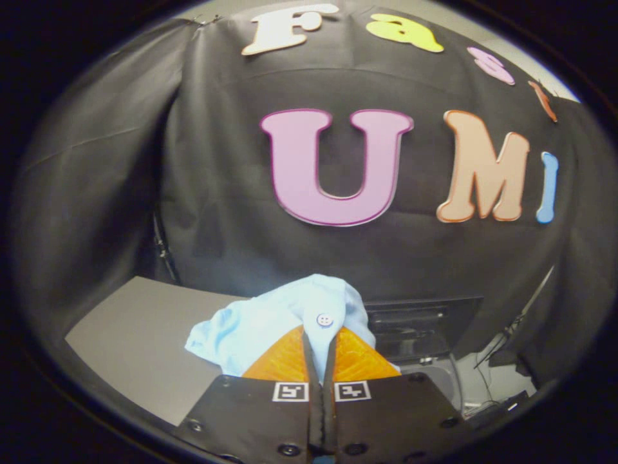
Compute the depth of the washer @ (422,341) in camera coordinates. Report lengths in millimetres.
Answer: About 325 millimetres from the camera.
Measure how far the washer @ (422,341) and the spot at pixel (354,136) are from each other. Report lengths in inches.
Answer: roughly 19.8 inches
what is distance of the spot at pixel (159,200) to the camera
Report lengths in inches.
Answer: Somewhere near 19.5 inches.
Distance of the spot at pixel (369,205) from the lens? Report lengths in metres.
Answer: Close to 0.433 metres.
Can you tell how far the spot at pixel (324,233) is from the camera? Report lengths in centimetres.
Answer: That's 47.4 centimetres.
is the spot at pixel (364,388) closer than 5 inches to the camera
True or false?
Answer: true
